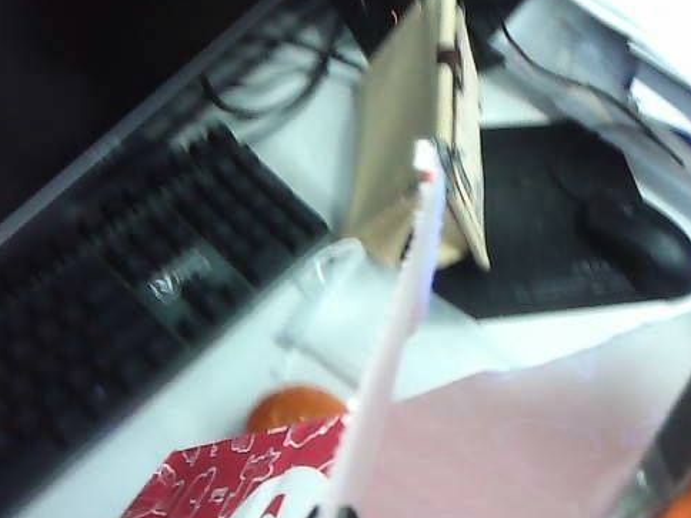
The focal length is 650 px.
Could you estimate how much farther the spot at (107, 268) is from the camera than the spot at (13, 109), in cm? 14.8 cm
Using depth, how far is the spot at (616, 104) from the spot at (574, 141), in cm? 5.2 cm
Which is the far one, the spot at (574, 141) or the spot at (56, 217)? The spot at (574, 141)
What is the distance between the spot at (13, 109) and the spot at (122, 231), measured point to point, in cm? 16.9 cm
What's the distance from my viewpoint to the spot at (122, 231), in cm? 49.2 cm
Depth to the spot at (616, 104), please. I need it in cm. 61.4 cm
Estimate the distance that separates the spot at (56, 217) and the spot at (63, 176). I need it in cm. 11.3 cm
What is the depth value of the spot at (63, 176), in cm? 39.0 cm
